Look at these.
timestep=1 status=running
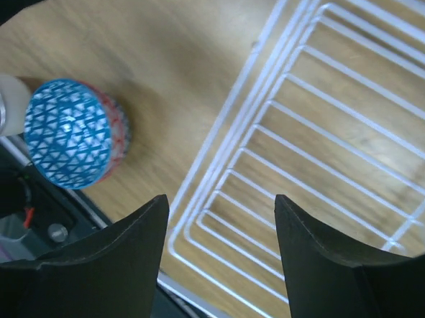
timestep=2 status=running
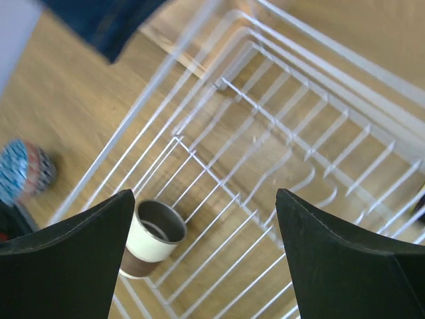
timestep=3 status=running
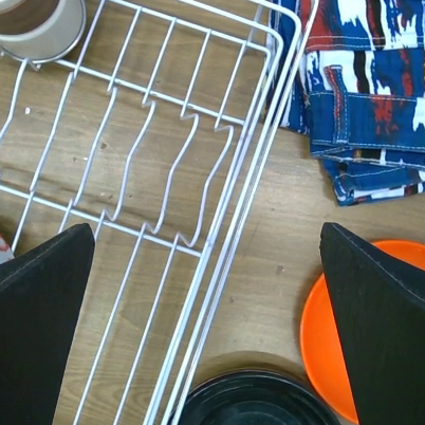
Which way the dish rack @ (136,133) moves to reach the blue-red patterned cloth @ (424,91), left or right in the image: right.
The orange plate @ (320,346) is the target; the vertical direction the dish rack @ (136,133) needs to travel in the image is down.
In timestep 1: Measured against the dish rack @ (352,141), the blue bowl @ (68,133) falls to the left in the image.
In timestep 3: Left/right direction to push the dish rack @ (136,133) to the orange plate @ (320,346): right.
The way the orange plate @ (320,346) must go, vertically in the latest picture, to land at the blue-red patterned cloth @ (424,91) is up.
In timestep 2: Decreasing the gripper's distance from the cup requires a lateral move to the left.
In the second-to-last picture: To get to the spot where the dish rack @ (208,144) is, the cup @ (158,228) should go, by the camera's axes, 67 millimetres to the right, 116 millimetres up and 45 millimetres forward.
